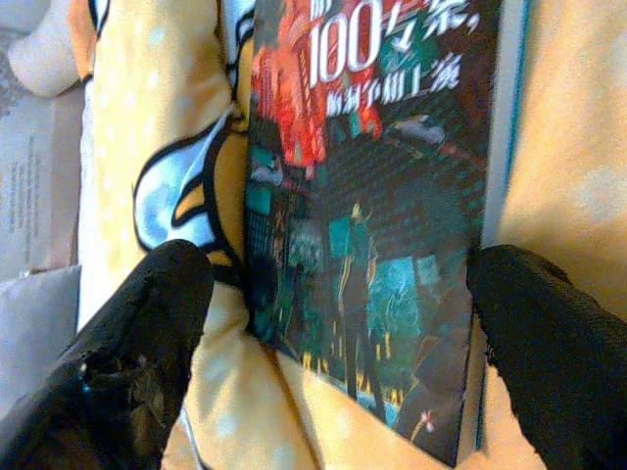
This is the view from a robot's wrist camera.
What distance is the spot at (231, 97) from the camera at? around 9.2 inches
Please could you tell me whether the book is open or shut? Shut
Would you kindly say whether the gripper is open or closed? The gripper is open, with its two black fingers apart.
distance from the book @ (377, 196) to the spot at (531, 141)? around 1.8 inches
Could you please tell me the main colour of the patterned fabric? Yellow-orange
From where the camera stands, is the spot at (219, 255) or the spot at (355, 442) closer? the spot at (355, 442)
